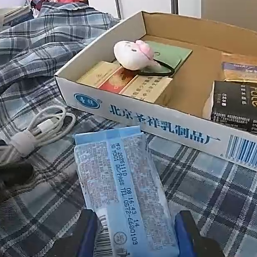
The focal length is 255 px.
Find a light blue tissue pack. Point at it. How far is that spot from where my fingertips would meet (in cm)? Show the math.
Where the fingertips would meet: at (134, 221), depth ≈ 12.9 cm
Light blue tissue pack: at (129, 206), depth ≈ 11.5 cm
Forward = object depth - fingertip depth = 11.5 - 12.9 = -1.4 cm
Right of the fingertips ≈ -0.2 cm
Down from the fingertips ≈ -1.1 cm
Straight-line distance = sqrt(forward^2 + right^2 + down^2) = sqrt((-1.4)^2 + (-0.2)^2 + (-1.1)^2) = 1.8 cm
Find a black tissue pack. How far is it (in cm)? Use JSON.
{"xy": [249, 107], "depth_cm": 17.9}
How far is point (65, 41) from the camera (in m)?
0.354
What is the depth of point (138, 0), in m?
1.480
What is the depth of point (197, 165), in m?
0.202
